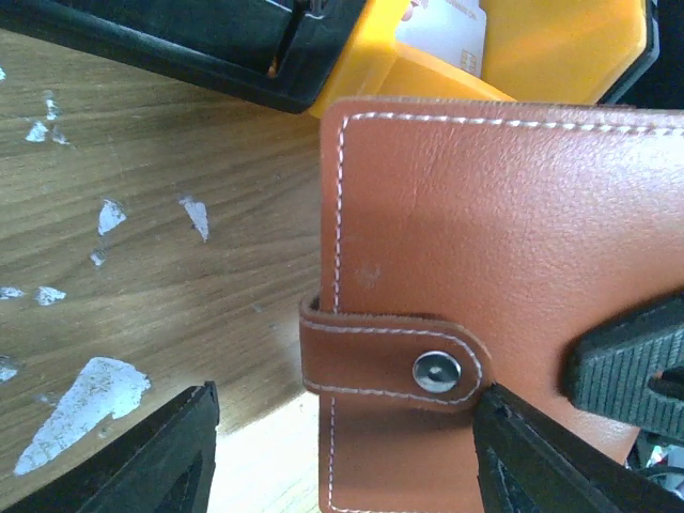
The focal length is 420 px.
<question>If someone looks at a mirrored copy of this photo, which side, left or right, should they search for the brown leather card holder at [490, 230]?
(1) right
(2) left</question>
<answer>(2)</answer>
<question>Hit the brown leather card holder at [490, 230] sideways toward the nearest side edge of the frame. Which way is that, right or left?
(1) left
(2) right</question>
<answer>(2)</answer>
